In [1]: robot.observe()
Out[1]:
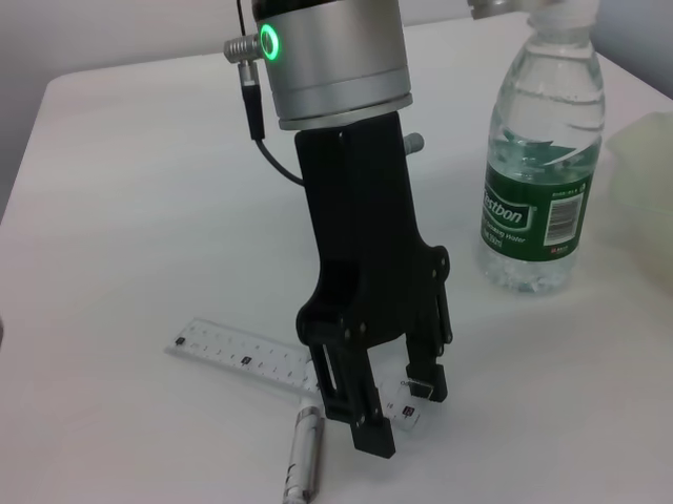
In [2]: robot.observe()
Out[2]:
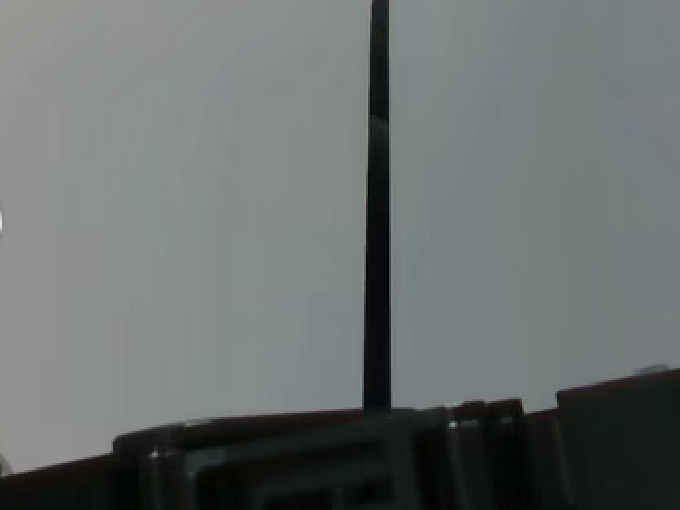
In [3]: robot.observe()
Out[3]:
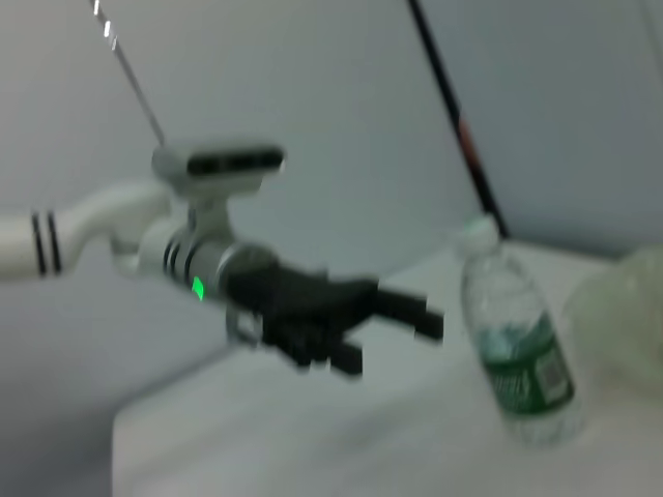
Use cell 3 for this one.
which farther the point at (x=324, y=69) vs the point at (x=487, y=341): the point at (x=324, y=69)
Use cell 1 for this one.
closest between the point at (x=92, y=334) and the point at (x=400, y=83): the point at (x=400, y=83)
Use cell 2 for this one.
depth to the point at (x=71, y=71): 782 mm
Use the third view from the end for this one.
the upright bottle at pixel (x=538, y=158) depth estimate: 339 mm
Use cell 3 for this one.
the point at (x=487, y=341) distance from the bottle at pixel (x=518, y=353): 22 mm
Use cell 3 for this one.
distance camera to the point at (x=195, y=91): 816 mm
